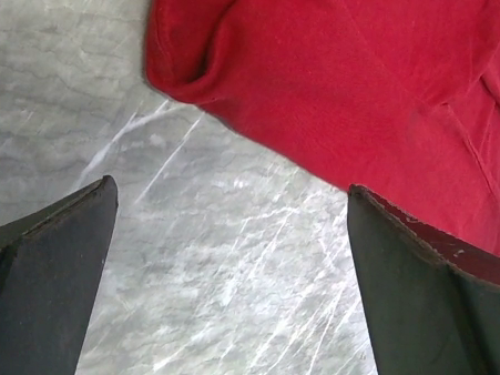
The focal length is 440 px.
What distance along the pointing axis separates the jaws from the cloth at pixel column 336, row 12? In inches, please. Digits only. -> 4.2
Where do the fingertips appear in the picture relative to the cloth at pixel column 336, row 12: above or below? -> below
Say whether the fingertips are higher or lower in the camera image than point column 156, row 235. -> higher
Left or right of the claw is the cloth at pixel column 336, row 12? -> right
